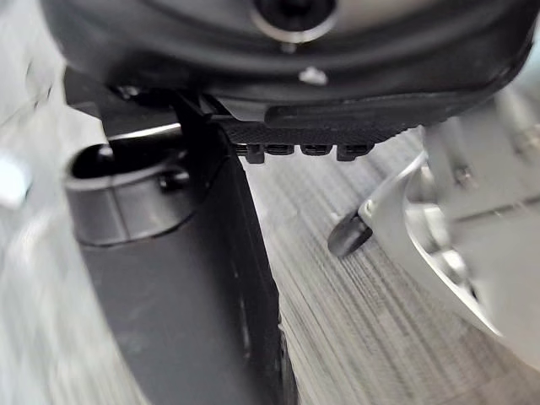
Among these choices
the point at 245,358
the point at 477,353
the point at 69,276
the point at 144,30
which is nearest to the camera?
the point at 144,30

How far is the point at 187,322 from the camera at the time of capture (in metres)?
0.05

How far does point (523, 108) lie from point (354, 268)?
1.624 ft

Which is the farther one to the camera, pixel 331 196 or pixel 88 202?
pixel 331 196

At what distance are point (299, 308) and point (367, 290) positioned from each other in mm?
154

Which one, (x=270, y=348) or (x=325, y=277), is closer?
(x=270, y=348)

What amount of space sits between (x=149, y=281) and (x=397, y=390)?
0.65m

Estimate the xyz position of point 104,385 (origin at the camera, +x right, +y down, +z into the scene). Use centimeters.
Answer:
(-43.5, 45.2, 64.4)

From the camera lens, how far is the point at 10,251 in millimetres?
787

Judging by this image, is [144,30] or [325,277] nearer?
[144,30]

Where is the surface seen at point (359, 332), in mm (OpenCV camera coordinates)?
(180, 268, 546)

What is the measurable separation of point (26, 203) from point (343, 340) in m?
1.01

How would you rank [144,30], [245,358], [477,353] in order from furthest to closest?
[477,353]
[245,358]
[144,30]

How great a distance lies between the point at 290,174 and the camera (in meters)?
0.62

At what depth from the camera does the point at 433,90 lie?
0.05 meters

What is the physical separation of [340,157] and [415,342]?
0.56 meters

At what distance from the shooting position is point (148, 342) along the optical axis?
0.182 feet

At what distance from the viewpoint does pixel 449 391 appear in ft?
1.63

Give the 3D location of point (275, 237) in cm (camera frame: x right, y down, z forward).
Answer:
(0.0, 7.4, 61.1)

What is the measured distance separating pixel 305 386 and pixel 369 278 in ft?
0.92

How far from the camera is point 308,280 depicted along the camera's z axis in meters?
0.58

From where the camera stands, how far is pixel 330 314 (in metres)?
0.56

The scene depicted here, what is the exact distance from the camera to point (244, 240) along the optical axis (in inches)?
2.58
